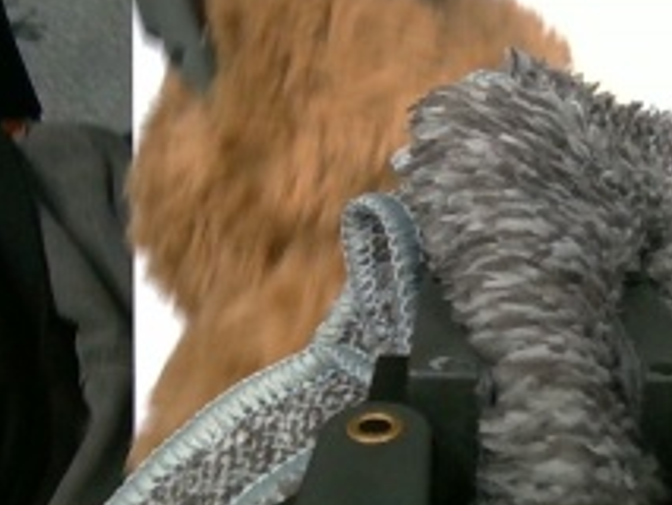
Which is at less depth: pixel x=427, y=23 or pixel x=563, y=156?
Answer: pixel x=563, y=156
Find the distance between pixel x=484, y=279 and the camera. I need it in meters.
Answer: 0.085
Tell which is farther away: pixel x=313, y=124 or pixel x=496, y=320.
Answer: pixel x=313, y=124
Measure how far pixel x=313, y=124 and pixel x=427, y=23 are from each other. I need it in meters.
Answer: 0.033
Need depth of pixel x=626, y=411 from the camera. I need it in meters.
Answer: 0.074
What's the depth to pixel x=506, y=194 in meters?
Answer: 0.090
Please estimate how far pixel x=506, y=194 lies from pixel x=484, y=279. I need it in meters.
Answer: 0.013
